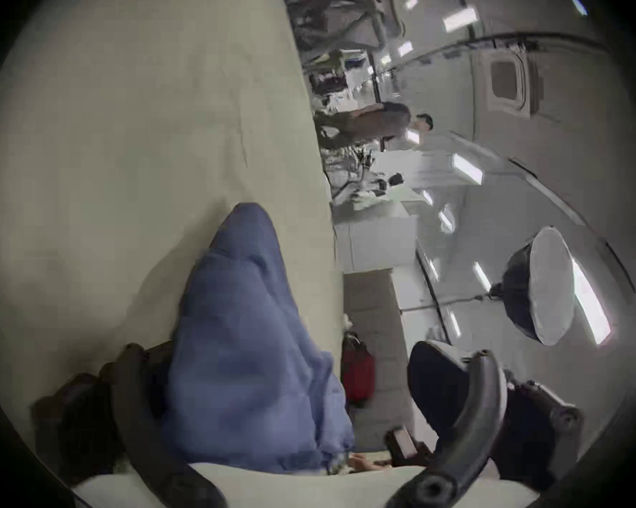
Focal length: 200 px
[request] Give me the depth of the surface at (416,155). [meters] Leave out the unit.
[reply] 5.111
[request] What's the distance to the surface at (314,318) from the camera position? [meters] Leave out the unit.
[reply] 0.441
[request] I'm trying to tell which is farther from the camera, the surface at (359,318) or the surface at (175,215).
[reply] surface at (359,318)
[request] Tell me the distance from the viewpoint to the surface at (311,214). [meters] Leave out the unit.
[reply] 0.458
[request] Find the distance between the surface at (306,144) and the camera. [meters] Leave out the unit.
[reply] 0.474
[request] How far is the surface at (247,135) from me, looking through this camera? [meters] Leave out the unit.
[reply] 0.144
[request] How far do you reckon the surface at (306,144) is from the surface at (416,155)? [meters] Leave out the unit.
[reply] 6.097
